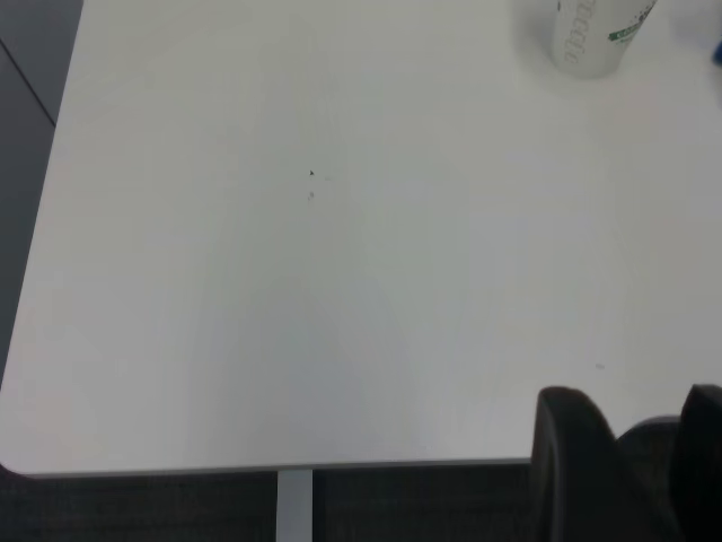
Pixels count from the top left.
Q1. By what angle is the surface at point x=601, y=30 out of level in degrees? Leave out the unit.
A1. 89

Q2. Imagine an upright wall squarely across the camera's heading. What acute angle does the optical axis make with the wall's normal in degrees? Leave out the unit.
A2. 64

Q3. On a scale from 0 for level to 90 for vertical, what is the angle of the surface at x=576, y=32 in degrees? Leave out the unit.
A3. 88

